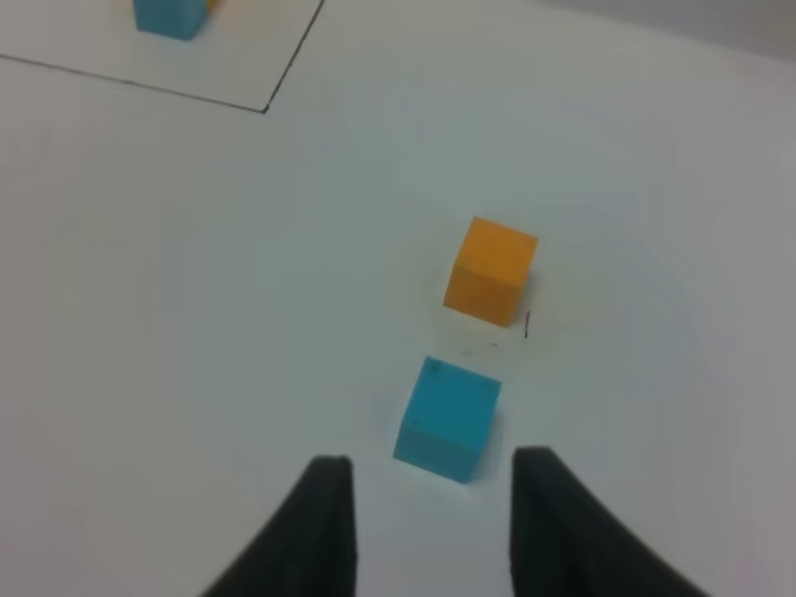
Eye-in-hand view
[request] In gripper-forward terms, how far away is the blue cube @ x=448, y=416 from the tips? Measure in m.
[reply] That'd be 0.212 metres.
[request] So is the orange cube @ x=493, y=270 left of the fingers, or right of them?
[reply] The answer is right.
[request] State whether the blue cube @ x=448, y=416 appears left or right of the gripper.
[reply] I'd say right.
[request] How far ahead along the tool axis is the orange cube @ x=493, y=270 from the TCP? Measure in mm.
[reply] The orange cube @ x=493, y=270: 291 millimetres.
